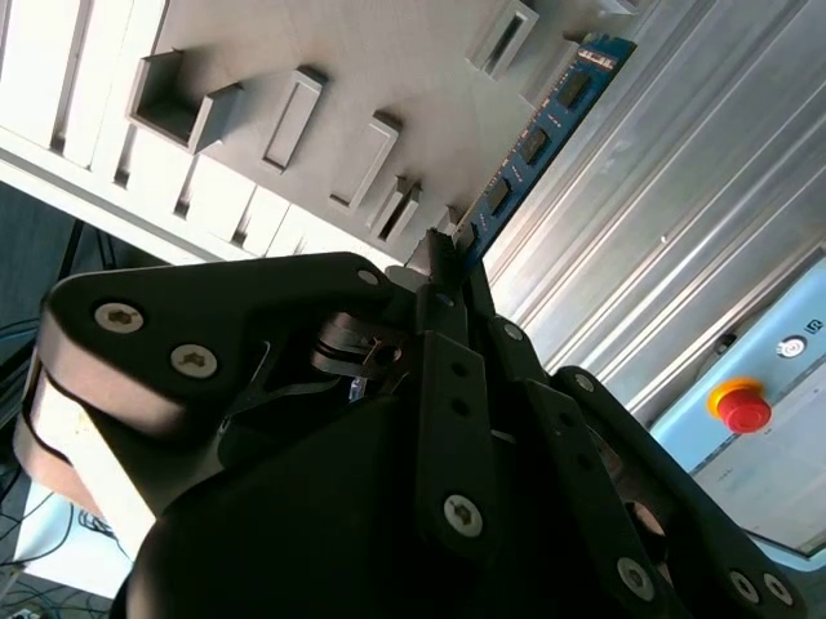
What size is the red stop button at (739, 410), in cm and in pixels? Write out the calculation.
Actual size ≈ 3.4 cm
Edge pixels: (729, 381), (747, 432)
Apparent size = sqrt((747 - 729)^2 + (432 - 381)^2) = 54 px
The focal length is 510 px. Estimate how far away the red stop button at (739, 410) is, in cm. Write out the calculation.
Depth = focal length * actual size / apparent size = 510 * 3.4 / 54 = 32.1 cm
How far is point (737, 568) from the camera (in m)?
0.085
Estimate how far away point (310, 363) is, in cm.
11.3
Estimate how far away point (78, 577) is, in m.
1.530
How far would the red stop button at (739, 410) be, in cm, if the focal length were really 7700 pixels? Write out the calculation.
Depth = focal length * actual size / apparent size = 7700 * 3.4 / 54 = 484.8 cm
